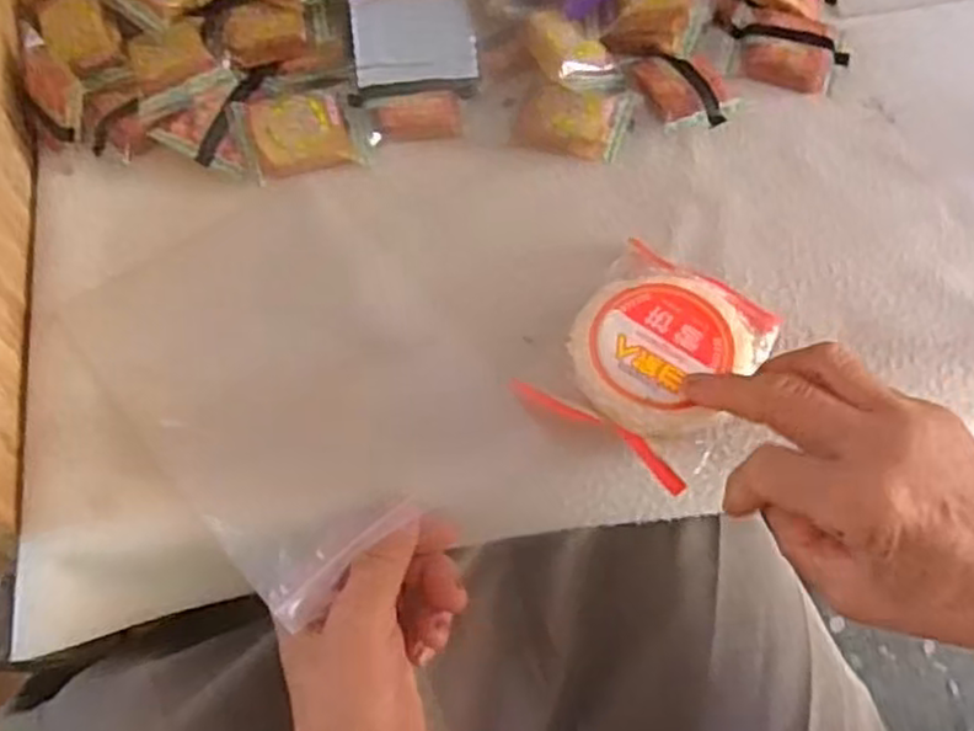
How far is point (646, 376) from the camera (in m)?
0.40
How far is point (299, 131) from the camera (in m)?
0.47
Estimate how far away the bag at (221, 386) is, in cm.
41.1
